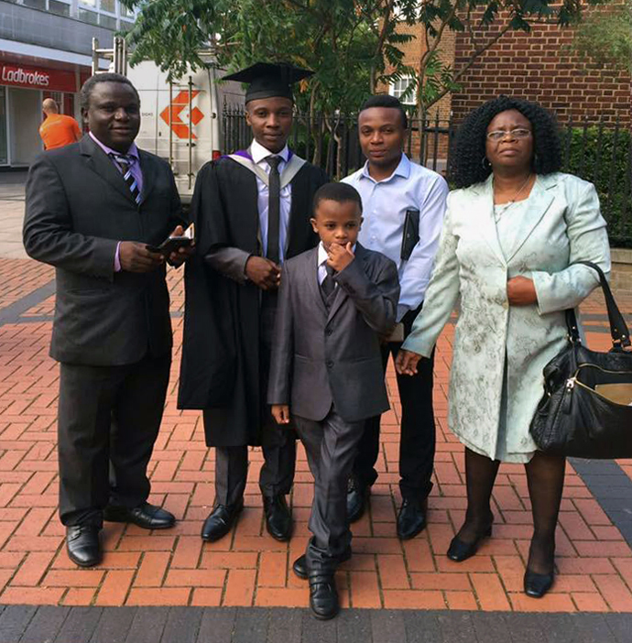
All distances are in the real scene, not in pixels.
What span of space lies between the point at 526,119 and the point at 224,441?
1837 mm

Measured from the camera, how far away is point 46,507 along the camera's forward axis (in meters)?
3.71

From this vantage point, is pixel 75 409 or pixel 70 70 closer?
pixel 75 409

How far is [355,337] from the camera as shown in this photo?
2.93 m

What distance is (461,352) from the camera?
3172 mm

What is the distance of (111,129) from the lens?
302 cm

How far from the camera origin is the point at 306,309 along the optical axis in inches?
117

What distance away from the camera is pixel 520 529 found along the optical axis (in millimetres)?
3580

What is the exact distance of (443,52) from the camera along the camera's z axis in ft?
50.9

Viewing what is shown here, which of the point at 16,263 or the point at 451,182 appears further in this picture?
the point at 16,263

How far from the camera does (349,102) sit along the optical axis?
7719 millimetres

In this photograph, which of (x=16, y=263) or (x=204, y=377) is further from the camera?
(x=16, y=263)

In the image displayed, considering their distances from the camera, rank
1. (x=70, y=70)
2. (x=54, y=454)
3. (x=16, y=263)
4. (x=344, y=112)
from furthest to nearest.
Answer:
(x=70, y=70) → (x=16, y=263) → (x=344, y=112) → (x=54, y=454)

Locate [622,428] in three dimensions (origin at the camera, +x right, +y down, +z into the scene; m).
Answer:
(1.10, 0.38, 2.71)

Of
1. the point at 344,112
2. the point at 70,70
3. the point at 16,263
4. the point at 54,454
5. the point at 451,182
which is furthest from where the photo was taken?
the point at 70,70

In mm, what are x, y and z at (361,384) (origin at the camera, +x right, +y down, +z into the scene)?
(177, 244, 2941)

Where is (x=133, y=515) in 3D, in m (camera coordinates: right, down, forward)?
(-0.86, 0.91, 3.55)

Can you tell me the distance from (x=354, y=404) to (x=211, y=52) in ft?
24.3

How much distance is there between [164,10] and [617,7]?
6679 millimetres

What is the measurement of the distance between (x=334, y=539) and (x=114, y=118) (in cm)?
189

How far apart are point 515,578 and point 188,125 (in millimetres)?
10389

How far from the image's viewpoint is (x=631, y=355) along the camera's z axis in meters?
2.78

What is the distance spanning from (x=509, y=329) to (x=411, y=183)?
785 millimetres
